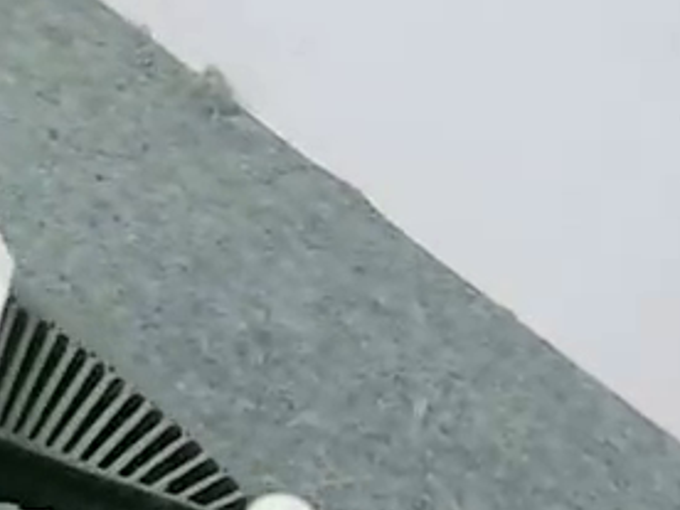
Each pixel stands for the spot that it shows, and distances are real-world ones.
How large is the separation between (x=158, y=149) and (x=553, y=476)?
10.68 inches

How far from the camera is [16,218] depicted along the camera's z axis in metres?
0.51

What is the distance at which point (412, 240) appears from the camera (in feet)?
2.03

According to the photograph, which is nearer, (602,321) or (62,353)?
(62,353)

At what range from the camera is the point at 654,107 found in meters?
0.53

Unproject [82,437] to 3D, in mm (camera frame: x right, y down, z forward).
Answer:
(-37, 26, 157)

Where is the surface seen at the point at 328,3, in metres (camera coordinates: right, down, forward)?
(-0.006, -0.136, 0.627)

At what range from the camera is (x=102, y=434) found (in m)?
0.16

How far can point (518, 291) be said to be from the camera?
0.59 m

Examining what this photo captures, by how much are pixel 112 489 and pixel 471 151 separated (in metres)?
0.45

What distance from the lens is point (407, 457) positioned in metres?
0.47

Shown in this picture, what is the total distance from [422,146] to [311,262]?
0.10 meters

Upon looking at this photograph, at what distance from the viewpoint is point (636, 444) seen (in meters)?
0.54

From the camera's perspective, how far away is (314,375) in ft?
1.62

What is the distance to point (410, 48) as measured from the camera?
23.62 inches

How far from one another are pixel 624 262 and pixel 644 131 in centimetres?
6.4

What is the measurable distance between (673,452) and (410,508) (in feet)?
0.55

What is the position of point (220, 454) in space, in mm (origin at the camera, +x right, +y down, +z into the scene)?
(-47, 78, 432)

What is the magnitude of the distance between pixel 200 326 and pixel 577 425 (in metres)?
0.19
